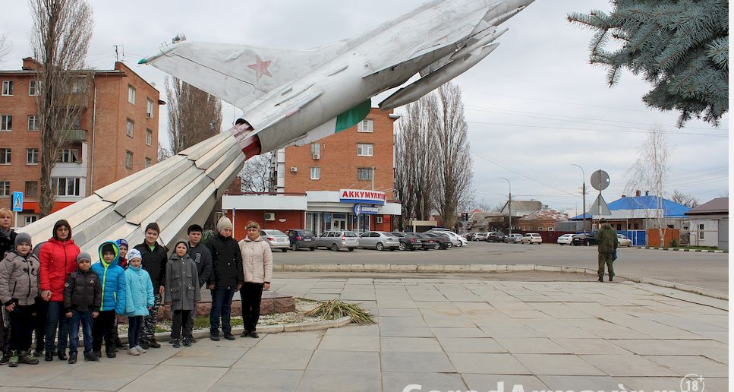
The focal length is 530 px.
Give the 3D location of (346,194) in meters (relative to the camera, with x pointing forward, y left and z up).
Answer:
(39.90, 1.57, 0.08)

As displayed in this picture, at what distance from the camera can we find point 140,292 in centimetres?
608

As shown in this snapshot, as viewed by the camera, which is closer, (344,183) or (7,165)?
(7,165)

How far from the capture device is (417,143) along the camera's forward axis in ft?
155

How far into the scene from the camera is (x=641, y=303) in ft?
35.8

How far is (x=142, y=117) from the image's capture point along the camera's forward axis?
38690 mm

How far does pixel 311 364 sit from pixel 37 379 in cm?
271

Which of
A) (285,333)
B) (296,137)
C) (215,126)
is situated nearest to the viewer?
(285,333)

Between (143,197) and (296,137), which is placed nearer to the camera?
(143,197)

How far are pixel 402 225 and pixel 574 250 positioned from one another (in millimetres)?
17500

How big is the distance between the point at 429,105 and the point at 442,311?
124 feet

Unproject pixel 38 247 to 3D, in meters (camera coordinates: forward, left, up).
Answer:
(6.11, 3.94, -0.61)

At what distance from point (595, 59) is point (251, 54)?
850cm

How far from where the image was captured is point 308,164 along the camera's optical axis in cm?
4437

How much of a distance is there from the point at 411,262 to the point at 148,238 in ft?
56.2

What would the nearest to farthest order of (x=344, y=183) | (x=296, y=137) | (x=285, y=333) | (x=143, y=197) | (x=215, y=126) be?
1. (x=285, y=333)
2. (x=143, y=197)
3. (x=296, y=137)
4. (x=215, y=126)
5. (x=344, y=183)

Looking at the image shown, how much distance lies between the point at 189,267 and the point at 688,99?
18.5 feet

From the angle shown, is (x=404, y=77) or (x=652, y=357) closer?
(x=652, y=357)

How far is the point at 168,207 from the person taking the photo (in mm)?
8575

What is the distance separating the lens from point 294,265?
756 inches

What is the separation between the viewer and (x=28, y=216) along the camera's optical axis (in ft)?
113

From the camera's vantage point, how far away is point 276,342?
265 inches

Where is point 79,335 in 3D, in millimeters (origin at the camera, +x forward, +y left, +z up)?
(6635, 3750, -1815)
